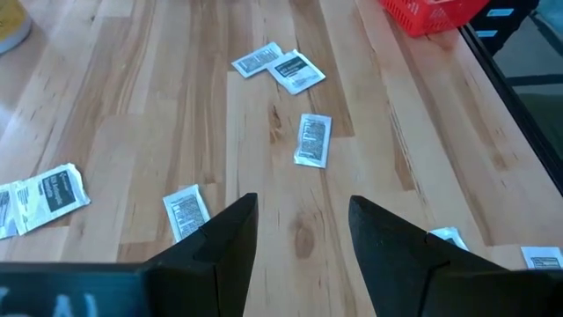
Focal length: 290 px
Which direction, as seen by the camera, would carry the packet at 311,152 away from the dark label at 59,195 rather than toward it: left or right? Right
If the dark label at 59,195 started tipping sideways toward the packet at 311,152, which side of the dark label at 59,195, right or left as the camera sees it, would need a brace? Right
